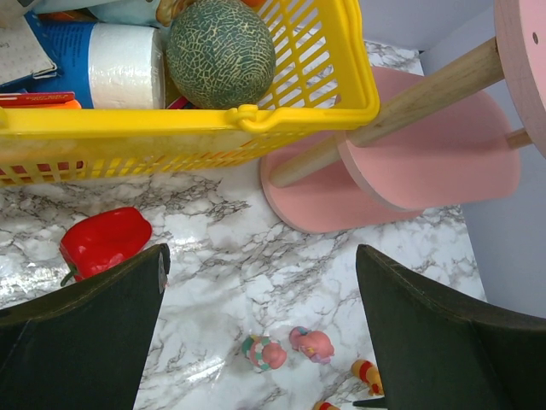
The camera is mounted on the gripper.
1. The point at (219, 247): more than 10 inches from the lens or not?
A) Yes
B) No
A)
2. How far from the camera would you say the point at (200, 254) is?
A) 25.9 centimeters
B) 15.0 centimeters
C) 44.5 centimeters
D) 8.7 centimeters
C)
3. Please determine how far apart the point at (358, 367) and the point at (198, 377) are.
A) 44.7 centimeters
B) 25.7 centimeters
B)
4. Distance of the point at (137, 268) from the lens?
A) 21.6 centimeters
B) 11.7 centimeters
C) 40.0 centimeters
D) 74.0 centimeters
B)
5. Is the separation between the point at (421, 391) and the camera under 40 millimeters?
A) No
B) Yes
A)
